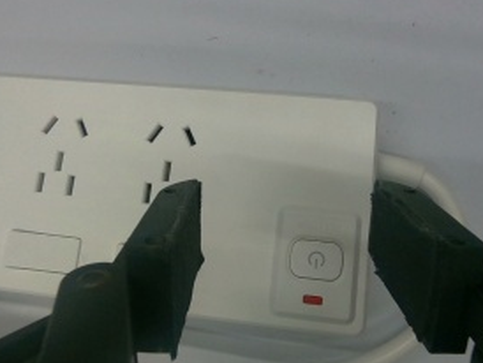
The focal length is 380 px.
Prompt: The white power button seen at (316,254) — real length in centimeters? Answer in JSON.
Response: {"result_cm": 1.8}

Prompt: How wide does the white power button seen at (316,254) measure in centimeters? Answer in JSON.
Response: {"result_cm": 1.3}

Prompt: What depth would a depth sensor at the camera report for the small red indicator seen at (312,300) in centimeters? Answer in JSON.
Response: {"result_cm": 12.9}

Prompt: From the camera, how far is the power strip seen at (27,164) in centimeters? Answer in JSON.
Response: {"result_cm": 14.9}

